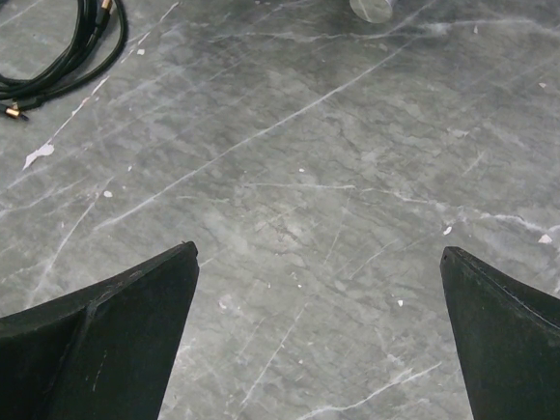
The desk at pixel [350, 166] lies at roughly 35 centimeters from the camera.
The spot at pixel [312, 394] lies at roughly 31 centimeters from the camera.
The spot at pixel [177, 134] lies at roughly 39 centimeters from the camera.
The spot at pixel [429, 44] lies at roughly 36 centimeters from the camera.
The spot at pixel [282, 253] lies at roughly 34 centimeters from the camera.
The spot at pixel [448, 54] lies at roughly 35 centimeters from the camera.
